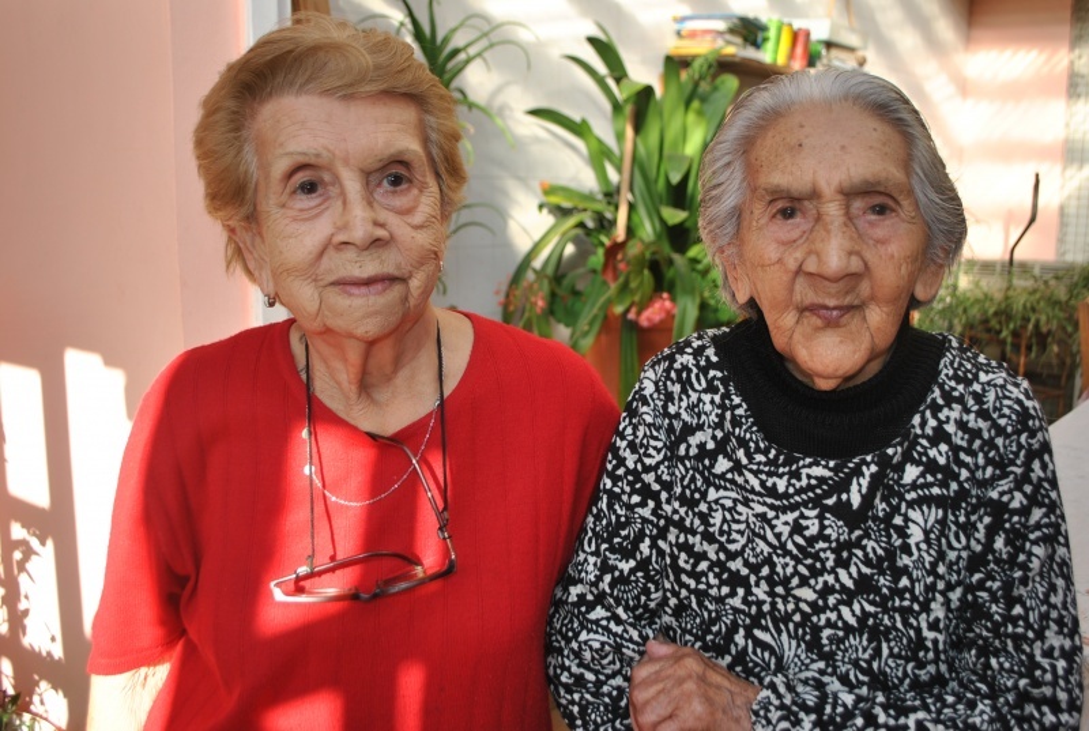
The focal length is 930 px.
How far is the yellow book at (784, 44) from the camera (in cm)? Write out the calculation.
Edge pixels: (789, 23), (781, 66)
Actual size ≈ 23.1 cm
Size in pixels = √((789 - 781)² + (66 - 23)²) = 44 px
Depth = focal length × actual size / size in pixels = 930 × 23.1 / 44 = 488.2 cm
